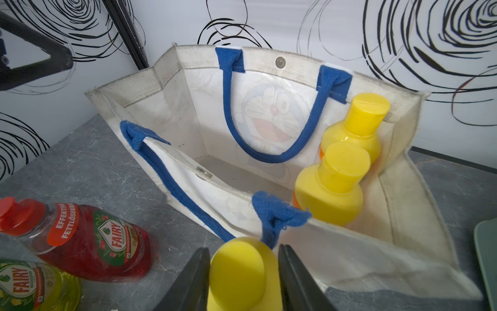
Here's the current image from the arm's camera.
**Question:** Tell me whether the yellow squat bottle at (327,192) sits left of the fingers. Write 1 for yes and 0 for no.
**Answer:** 0

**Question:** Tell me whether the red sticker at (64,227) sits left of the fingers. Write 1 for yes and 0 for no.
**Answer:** 1

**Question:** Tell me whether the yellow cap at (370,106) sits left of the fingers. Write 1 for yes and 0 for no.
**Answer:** 0

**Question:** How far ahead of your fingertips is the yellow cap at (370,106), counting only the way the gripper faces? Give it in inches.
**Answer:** 3.2in

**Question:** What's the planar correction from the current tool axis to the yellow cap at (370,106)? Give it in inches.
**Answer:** right 4.0in; up 2.3in

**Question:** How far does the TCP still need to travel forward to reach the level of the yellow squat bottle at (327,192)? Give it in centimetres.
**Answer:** 4.4cm

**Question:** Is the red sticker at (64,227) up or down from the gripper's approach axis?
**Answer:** down

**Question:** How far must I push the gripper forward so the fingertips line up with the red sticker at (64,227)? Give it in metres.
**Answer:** 0.068m

